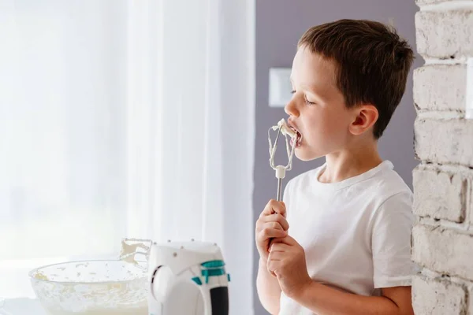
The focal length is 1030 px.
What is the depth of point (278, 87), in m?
2.57
